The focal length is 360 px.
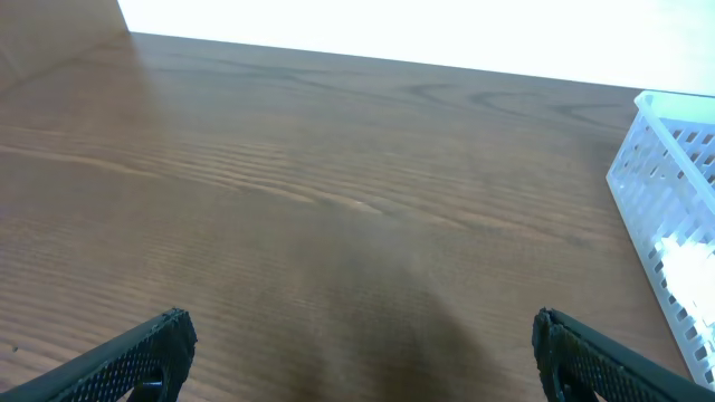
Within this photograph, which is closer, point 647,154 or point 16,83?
point 647,154

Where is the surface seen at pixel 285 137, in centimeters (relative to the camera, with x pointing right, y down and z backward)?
(-8.5, -7.2, -41.1)

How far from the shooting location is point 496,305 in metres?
0.262

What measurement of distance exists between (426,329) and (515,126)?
30.5 centimetres

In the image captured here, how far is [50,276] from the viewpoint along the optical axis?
0.268 meters

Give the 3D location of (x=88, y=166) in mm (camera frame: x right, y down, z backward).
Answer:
(-275, -35, -364)

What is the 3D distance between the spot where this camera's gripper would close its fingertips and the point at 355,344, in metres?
0.155

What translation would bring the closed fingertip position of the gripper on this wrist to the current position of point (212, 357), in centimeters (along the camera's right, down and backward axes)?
(-9.2, 6.5, -13.3)

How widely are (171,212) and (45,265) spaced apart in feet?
0.313

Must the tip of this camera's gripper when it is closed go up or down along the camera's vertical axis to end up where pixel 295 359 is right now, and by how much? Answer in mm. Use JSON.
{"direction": "down", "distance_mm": 66}

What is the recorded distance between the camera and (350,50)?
59.0cm

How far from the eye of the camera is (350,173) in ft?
1.205

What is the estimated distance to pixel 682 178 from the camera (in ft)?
0.823

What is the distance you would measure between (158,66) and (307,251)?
43.4cm

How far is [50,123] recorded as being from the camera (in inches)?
16.54

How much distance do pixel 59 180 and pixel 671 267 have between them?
0.527 metres

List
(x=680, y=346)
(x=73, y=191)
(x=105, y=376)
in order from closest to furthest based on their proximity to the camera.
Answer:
(x=105, y=376)
(x=680, y=346)
(x=73, y=191)

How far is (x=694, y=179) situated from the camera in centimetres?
23.8

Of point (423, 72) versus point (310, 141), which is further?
point (423, 72)

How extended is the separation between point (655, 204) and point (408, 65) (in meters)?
0.390

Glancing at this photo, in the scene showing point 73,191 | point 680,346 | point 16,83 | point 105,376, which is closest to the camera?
point 105,376

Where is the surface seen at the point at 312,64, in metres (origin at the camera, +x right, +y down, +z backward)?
(-0.074, -0.213, -0.560)

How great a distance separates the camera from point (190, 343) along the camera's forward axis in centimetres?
9.6

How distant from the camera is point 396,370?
22.7 centimetres

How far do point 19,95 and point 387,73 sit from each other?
0.490 metres

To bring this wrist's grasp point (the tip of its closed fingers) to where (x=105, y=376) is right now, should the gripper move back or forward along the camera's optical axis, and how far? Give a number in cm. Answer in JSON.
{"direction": "back", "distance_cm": 3.1}

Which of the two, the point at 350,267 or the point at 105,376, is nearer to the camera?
the point at 105,376
